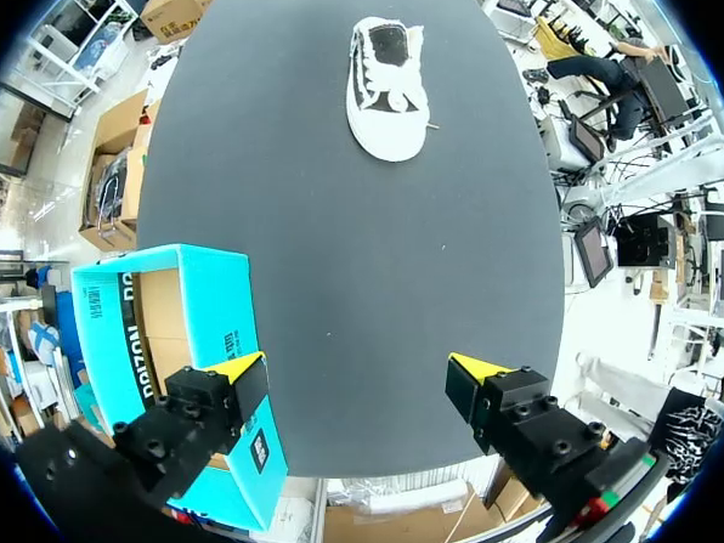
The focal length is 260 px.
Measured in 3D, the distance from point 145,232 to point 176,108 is 227 millimeters.
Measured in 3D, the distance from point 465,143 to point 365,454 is 485 millimeters.
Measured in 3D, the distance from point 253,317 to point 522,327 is 382 millimeters.
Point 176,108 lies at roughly 294 millimeters from the camera.
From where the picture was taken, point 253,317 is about 305 millimeters away.
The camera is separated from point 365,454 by 319 millimeters.
